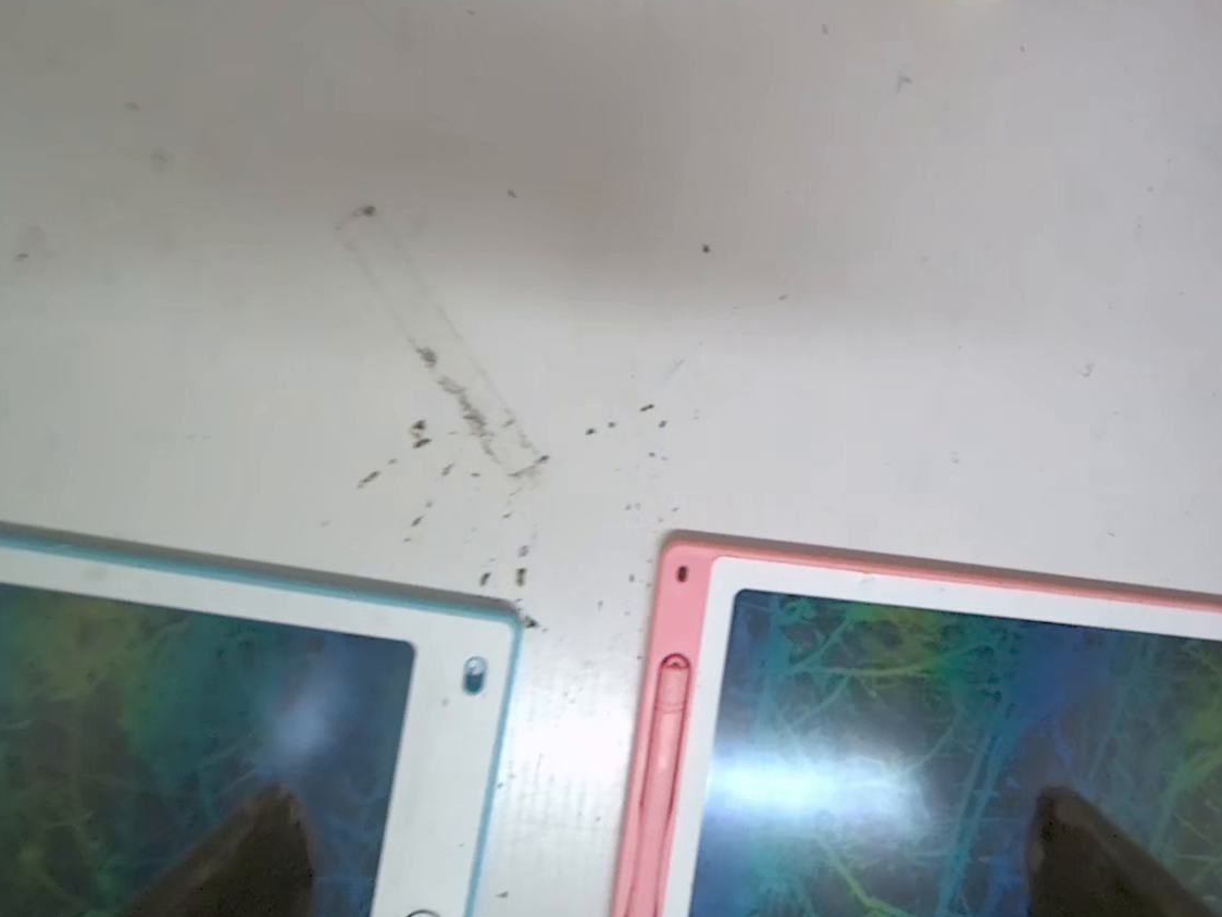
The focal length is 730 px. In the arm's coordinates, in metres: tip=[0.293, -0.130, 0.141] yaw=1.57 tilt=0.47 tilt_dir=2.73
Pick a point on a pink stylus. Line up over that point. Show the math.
Pink stylus: pixel (651, 870)
Going straight down, the gripper lands at: (584, 567)
Offset right in the image: about 0.021 m
Offset up in the image: about -0.095 m
Image right, in the arm's axes = (cos(yaw), sin(yaw)) = (cos(1.57), sin(1.57)) = (0.001, 1.000)
Image up, in the arm's axes = (-sin(yaw), cos(yaw)) = (-1.000, 0.001)
Move = offset right * image right + offset up * image up = 0.021 * (0.001, 1.000) + (-0.095) * (-1.000, 0.001) = (0.095, 0.021) m
Goal = tip + move = (0.293, -0.130) + (0.095, 0.021) = (0.388, -0.109) m
Distance to move = sqrt(0.095^2 + 0.021^2) = 0.097 m
Lined up already (within 0.02 m)? 0.097 >= 0.02, so no
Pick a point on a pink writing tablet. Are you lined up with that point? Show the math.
Pink writing tablet: pixel (1039, 593)
Going straight down, the gripper lands at: (584, 567)
Offset right in the image: about 0.153 m
Offset up in the image: about -0.014 m
Image right, in the arm's axes = (cos(yaw), sin(yaw)) = (cos(1.57), sin(1.57)) = (0.001, 1.000)
Image up, in the arm's axes = (-sin(yaw), cos(yaw)) = (-1.000, 0.001)
Move = offset right * image right + offset up * image up = 0.153 * (0.001, 1.000) + (-0.014) * (-1.000, 0.001) = (0.014, 0.153) m
Goal = tip + move = (0.293, -0.130) + (0.014, 0.153) = (0.307, 0.023) m
Distance to move = sqrt(0.014^2 + 0.153^2) = 0.154 m
Lined up (within 0.02 m)? 0.154 >= 0.02, so no
